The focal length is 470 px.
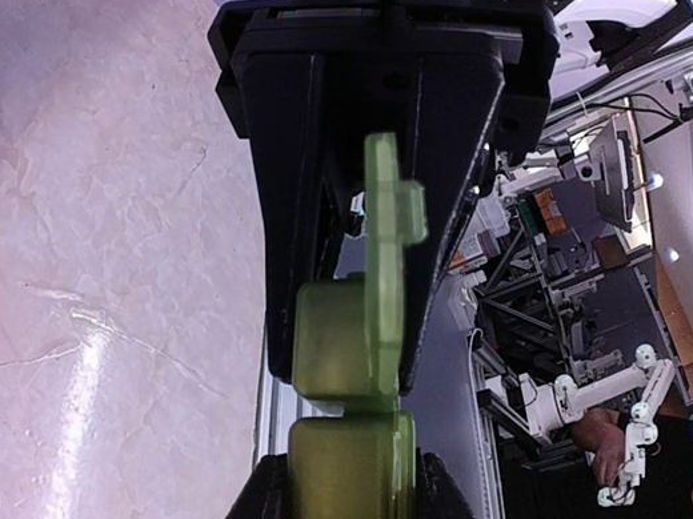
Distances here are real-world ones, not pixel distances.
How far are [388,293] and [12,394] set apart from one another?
19.8 cm

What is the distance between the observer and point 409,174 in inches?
3.99

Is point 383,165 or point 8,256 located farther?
point 8,256

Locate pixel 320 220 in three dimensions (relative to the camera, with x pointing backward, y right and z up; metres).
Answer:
(-0.115, -0.006, 0.010)

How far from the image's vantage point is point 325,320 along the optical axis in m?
0.091

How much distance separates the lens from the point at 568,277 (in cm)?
344.3

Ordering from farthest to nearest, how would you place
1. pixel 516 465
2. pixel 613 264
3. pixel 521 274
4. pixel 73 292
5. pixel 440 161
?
pixel 521 274
pixel 613 264
pixel 516 465
pixel 73 292
pixel 440 161

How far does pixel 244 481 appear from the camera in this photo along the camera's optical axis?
0.923ft

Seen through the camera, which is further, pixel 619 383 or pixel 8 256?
pixel 619 383

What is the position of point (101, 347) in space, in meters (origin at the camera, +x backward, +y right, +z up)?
(-0.232, -0.134, -0.050)

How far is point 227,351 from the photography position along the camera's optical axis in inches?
12.55

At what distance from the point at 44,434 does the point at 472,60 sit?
23.2cm

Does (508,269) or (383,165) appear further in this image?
(508,269)

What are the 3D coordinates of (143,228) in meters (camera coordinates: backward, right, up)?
(-0.292, -0.134, 0.020)

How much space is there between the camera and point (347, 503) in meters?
0.076

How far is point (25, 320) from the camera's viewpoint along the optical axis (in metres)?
0.197

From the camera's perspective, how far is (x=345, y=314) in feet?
0.296

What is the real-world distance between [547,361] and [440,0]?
11.386 ft

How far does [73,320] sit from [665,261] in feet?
19.471

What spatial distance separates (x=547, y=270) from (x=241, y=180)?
11.958ft

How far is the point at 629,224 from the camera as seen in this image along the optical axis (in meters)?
0.677

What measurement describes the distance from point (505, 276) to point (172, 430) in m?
3.852

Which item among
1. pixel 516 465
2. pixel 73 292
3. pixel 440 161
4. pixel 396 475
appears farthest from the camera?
pixel 516 465
